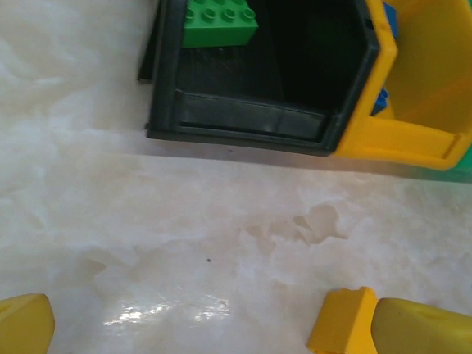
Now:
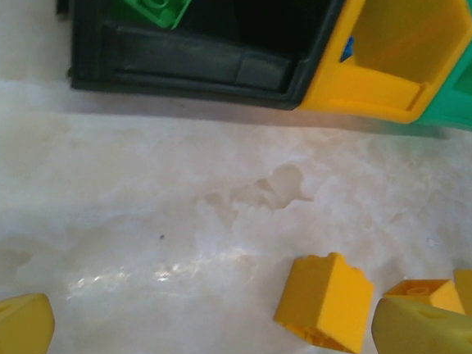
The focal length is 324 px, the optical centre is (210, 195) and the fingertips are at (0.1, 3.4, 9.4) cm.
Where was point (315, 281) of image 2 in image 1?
[345, 311]
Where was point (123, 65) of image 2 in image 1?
[186, 120]
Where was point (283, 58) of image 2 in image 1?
[318, 113]
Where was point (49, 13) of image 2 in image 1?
[131, 79]
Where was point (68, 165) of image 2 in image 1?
[137, 197]
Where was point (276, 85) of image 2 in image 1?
[313, 135]
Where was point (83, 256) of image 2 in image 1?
[145, 271]
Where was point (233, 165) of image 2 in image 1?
[273, 203]
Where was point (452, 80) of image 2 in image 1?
out of view
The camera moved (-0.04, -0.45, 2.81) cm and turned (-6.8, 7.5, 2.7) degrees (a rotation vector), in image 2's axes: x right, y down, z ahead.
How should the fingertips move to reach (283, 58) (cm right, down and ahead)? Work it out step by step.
In image 1: (318, 113)
Lens distortion: small
With the camera's turn undone = (318, 113) rotated by (6.8, -7.5, -2.7) degrees = (271, 70)
Parallax in x = 271 − 283 = -12 px
Pixels from centre = 271 − 210 = 61 px
Depth = (focal length × move right − pixels from centre × move ahead) / parallax = (324 × (-0.04) − 61 × 2.81) / (-12) = (-12.96 − 171.41) / (-12) = -184.37 / (-12) = 15.4 cm
Right of the camera = (x − centre x) × depth / focal length = (283 − 210) × 15.4 / 324 = 3.5 cm
Down from the camera = (y − centre y) × depth / focal length = (58 − 195) × 15.4 / 324 = -6.5 cm
From the fingertips = (right, down, depth) − fingertips = (3.5, -6.5, 15.4) − (0.1, 3.4, 9.4) = (3.4, -9.9, 6.0) cm
Between the fingers? no
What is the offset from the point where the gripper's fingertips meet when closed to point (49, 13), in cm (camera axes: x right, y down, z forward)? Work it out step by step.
In image 1: (131, 79)
Lens distortion: small
With the camera's turn undone = (131, 79) rotated by (6.8, -7.5, -2.7) degrees = (72, 32)
Parallax in x = 72 − 49 = 23 px
Pixels from centre = 72 − 210 = -138 px
Depth = (focal length × move right − pixels from centre × move ahead) / parallax = (324 × (-0.04) − (-138) × 2.81) / 23 = (-12.96 − (-387.78)) / 23 = 374.82 / 23 = 16.3 cm
Right of the camera ≈ -8.2 cm
Down from the camera ≈ -9.3 cm
From the fingertips = (right, down, depth) − fingertips = (-8.2, -9.3, 16.3) − (0.1, 3.4, 9.4) = (-8.3, -12.7, 6.9) cm
Between the fingers? no
